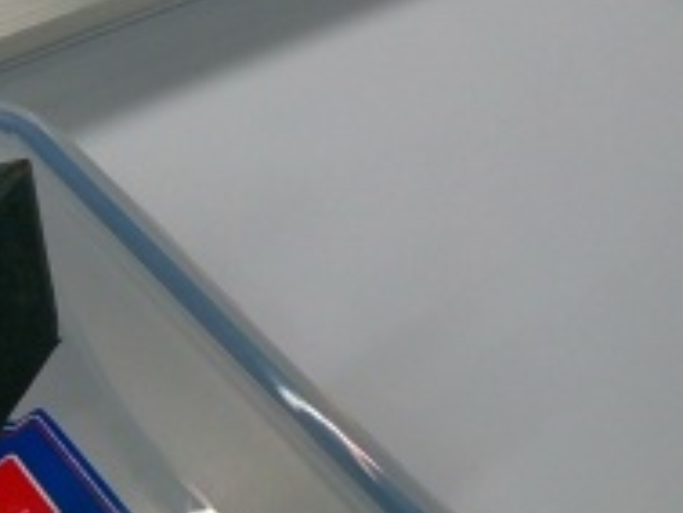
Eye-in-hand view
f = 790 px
So how far away from us is point (19, 186) in this picture? -> 9.0 centimetres
So how far away from us is point (95, 467) in this picture? -> 19.4 centimetres
So how far away from us is point (370, 442) in this picture? -> 20.6 centimetres
So how far away from us is point (666, 507) in this picture? -> 20.4 centimetres
So how far away from us is point (406, 207) in this picture? -> 25.4 centimetres
So how far away from us is point (189, 330) in this picture? -> 22.0 centimetres
Report the point-to-point distance between point (189, 330) and point (95, 467). -> 4.4 centimetres
What distance is point (493, 189) from the camera at? -> 26.3 centimetres
